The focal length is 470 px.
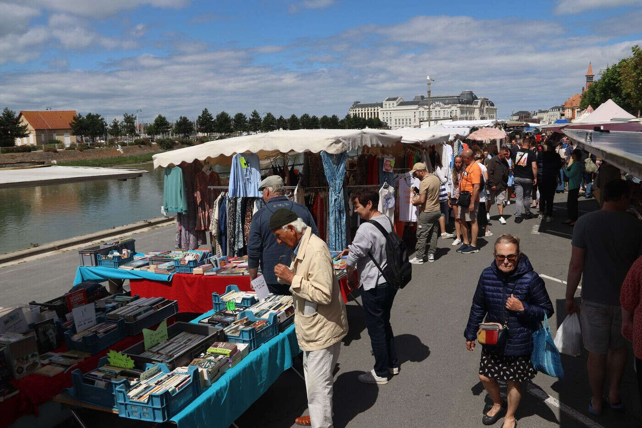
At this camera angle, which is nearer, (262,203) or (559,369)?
(559,369)

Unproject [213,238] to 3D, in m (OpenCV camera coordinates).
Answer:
(-1.75, 0.40, 7.61)

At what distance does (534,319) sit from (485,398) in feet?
3.65

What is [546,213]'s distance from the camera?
415 inches

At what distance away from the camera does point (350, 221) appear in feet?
24.4

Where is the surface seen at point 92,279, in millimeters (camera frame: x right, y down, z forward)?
(-3121, 897, 6371)

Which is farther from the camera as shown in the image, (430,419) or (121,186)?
(121,186)

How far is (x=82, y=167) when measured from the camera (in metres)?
5.01

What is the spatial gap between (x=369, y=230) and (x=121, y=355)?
203 centimetres

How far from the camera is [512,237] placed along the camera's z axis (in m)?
3.09

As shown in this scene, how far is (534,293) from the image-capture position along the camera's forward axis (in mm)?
3018

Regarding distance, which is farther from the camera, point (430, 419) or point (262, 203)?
point (262, 203)

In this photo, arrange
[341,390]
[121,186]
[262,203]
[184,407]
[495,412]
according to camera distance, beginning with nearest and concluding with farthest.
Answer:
[184,407] < [495,412] < [341,390] < [262,203] < [121,186]

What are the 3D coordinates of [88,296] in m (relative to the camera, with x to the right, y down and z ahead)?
(-2.54, 0.90, 5.09)

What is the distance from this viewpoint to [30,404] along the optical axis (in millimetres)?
3252

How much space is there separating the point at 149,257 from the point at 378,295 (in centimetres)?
387

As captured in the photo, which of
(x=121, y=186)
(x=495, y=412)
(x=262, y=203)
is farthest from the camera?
(x=121, y=186)

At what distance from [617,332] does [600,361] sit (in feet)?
0.78

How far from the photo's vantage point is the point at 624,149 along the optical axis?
329 centimetres

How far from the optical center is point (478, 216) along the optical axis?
950 cm

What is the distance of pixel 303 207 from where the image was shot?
4.73 metres

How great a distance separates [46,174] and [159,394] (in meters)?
2.42

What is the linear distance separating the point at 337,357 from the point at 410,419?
2.89 ft
